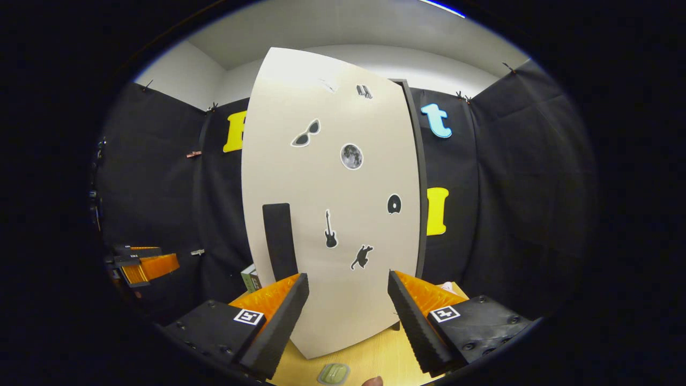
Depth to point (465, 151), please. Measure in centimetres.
76.2
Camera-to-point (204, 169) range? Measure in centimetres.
73.3
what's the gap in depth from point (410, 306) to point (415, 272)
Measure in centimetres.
27.5
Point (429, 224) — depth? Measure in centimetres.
79.7
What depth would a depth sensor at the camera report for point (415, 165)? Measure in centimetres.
33.7
